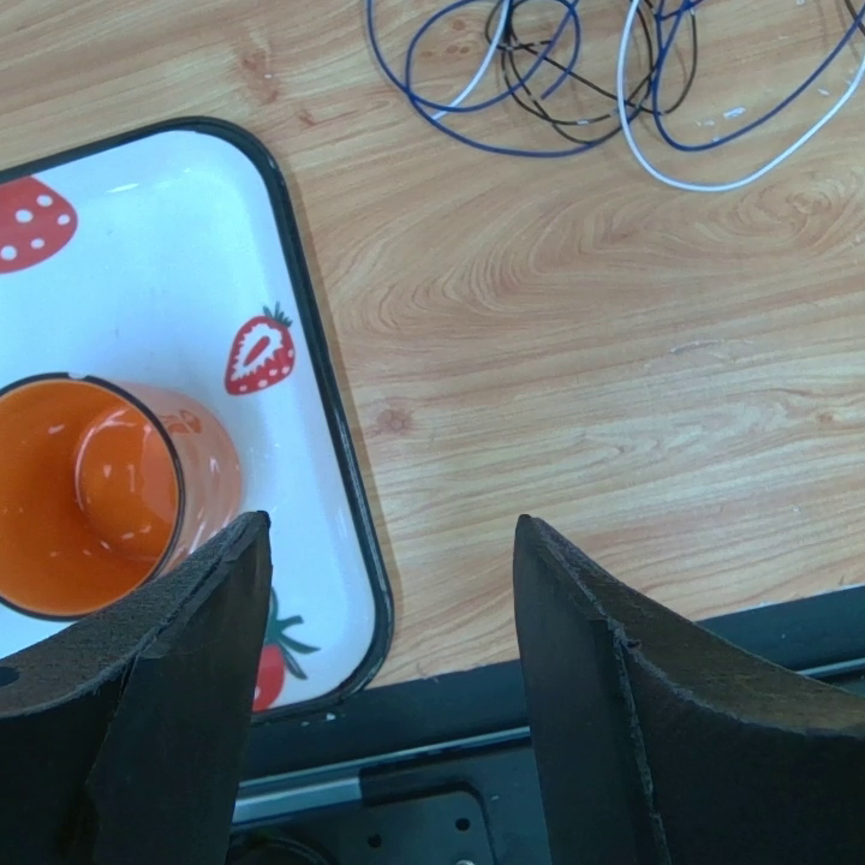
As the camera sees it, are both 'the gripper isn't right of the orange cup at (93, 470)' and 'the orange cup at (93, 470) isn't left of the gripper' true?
no
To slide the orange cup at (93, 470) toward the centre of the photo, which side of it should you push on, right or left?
left
